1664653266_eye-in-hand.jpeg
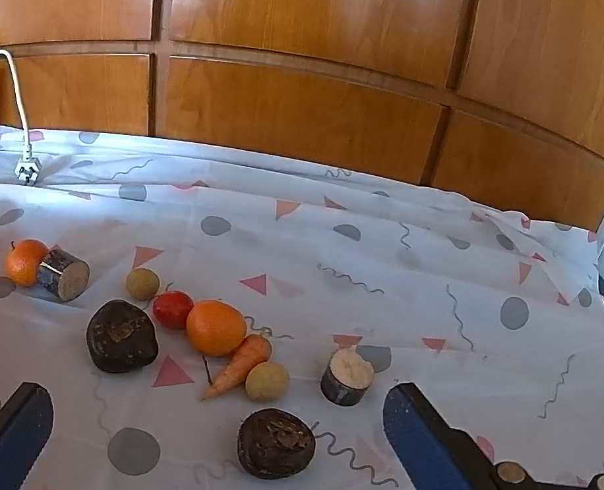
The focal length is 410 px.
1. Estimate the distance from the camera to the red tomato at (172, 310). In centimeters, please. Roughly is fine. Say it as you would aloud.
twenty-seven centimetres
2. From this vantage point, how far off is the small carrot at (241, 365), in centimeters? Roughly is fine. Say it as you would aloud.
twenty-six centimetres
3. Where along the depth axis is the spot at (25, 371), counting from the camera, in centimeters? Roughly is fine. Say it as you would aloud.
twenty-one centimetres
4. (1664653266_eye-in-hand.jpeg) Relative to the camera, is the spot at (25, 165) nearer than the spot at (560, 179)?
yes
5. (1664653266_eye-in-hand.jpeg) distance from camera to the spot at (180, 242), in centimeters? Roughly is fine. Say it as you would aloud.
thirty-seven centimetres
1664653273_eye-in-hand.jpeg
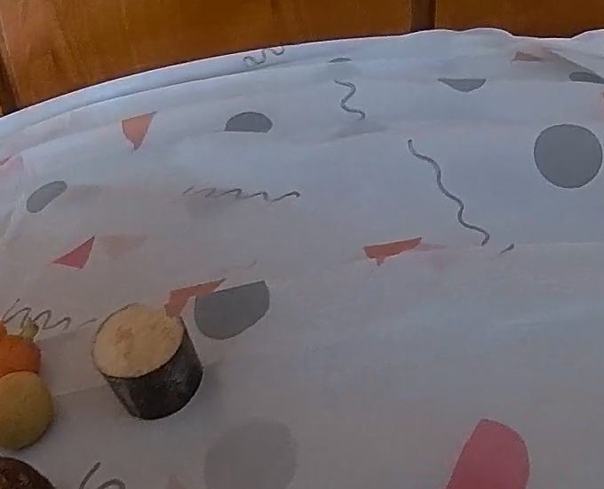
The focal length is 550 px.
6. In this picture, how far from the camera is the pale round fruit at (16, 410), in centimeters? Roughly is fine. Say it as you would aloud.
seventeen centimetres
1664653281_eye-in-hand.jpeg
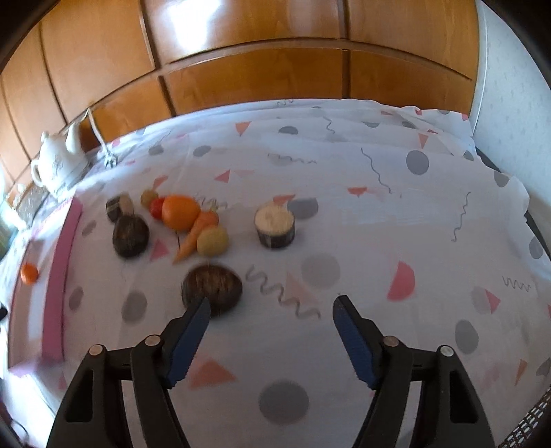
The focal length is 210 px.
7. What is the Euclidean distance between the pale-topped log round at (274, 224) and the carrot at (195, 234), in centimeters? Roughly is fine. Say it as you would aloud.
eight centimetres
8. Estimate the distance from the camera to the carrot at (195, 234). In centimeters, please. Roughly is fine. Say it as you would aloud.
nineteen centimetres
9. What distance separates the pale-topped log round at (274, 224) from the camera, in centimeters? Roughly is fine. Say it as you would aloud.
seventeen centimetres
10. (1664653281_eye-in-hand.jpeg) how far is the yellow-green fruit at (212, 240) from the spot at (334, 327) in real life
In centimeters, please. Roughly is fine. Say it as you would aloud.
twelve centimetres
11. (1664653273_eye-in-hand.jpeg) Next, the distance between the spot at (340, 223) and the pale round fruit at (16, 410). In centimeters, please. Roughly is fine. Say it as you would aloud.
sixteen centimetres
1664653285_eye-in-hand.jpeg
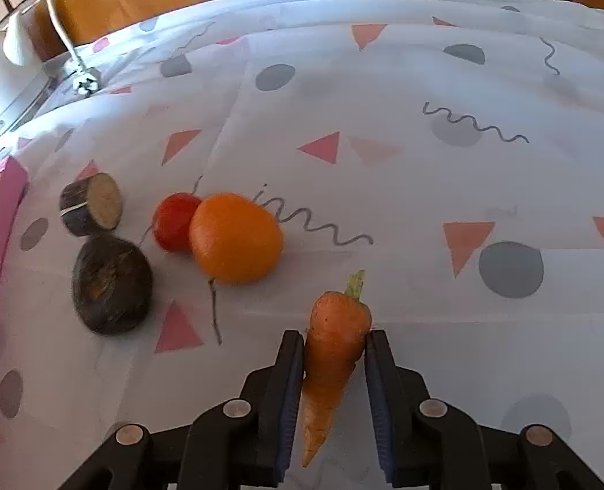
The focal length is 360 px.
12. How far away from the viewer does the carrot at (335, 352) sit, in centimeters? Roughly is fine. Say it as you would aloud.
eleven centimetres
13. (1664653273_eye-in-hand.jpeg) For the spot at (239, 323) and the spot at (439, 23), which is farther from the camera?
the spot at (439, 23)
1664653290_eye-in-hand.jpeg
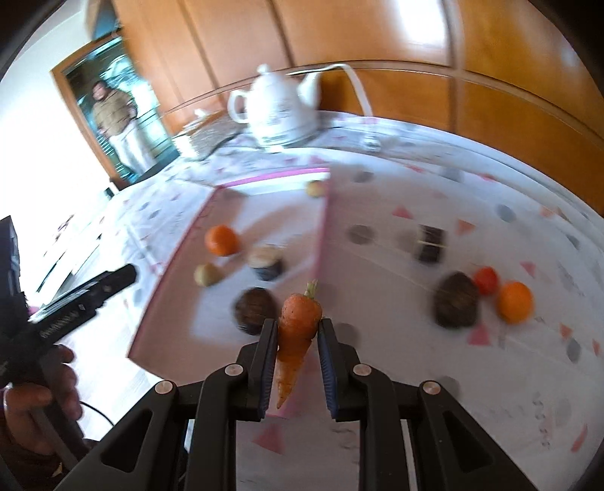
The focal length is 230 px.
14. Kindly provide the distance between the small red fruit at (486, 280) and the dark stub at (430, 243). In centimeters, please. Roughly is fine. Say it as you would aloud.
seven centimetres
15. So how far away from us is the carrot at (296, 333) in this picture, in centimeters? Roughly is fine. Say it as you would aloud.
eleven centimetres
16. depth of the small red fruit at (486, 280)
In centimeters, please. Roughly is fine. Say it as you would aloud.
sixteen centimetres
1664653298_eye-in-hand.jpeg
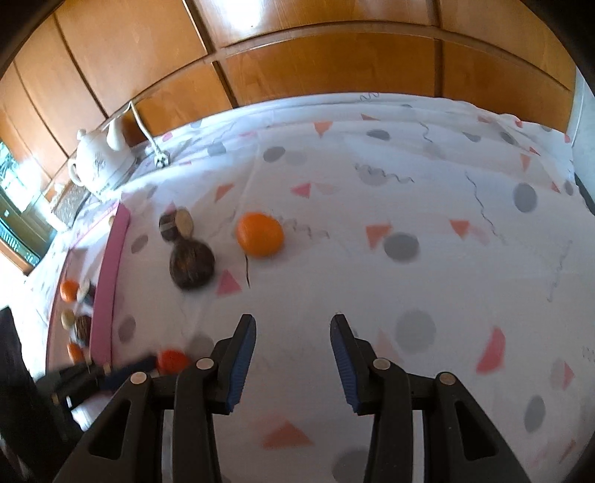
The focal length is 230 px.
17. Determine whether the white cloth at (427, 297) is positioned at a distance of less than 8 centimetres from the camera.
no
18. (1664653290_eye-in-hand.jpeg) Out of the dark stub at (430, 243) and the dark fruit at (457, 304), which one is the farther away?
the dark stub
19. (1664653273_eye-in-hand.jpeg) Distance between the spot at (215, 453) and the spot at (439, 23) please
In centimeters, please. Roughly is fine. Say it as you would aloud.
forty-one centimetres
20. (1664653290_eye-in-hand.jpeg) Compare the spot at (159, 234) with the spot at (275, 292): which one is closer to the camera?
the spot at (275, 292)
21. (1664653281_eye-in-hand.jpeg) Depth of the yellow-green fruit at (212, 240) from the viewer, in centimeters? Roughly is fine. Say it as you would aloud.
eighteen centimetres
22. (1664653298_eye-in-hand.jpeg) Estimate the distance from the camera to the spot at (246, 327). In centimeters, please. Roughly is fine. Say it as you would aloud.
ten centimetres
